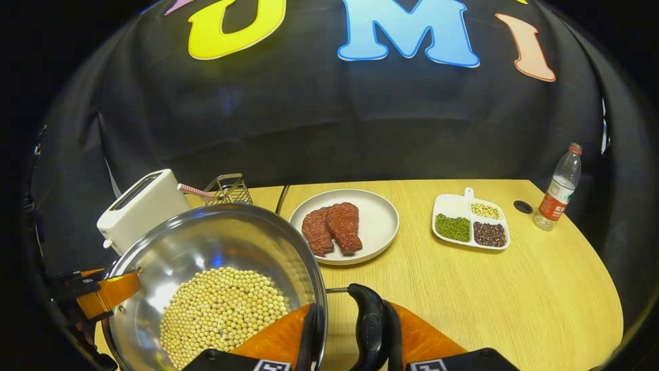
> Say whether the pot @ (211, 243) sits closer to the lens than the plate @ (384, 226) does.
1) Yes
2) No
1)
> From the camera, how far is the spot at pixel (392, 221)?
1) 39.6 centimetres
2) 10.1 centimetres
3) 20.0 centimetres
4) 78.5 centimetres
1)
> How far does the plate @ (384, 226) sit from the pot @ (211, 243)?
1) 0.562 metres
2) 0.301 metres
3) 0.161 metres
2)
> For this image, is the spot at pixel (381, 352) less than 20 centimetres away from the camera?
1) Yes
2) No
1)
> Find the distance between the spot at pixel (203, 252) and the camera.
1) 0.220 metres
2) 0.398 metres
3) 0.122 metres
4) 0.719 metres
1)
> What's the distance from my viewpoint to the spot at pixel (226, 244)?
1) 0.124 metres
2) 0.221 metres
2)
